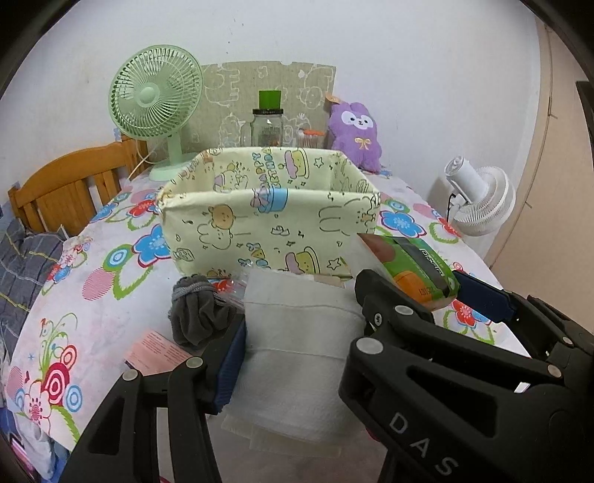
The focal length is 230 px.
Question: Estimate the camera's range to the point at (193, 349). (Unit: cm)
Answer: 16.4 cm

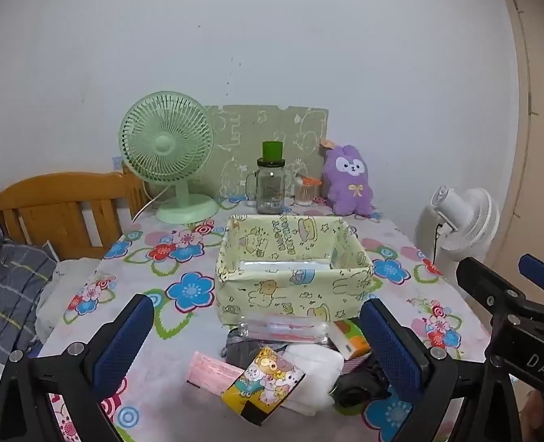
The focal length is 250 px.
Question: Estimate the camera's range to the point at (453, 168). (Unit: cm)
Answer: 80.3 cm

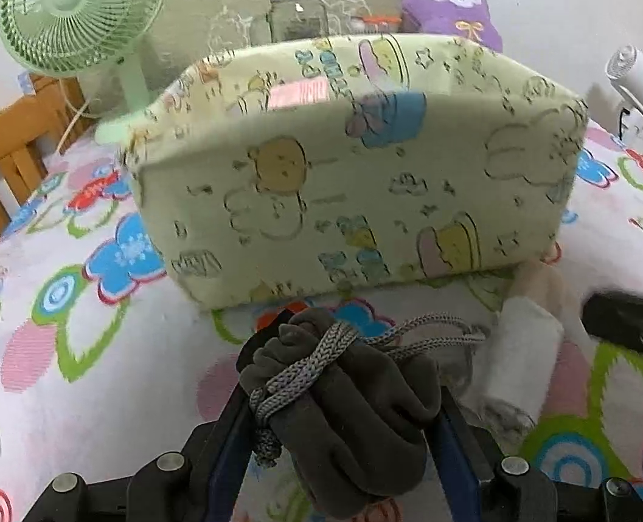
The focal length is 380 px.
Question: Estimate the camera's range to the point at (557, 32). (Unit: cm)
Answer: 53.7 cm

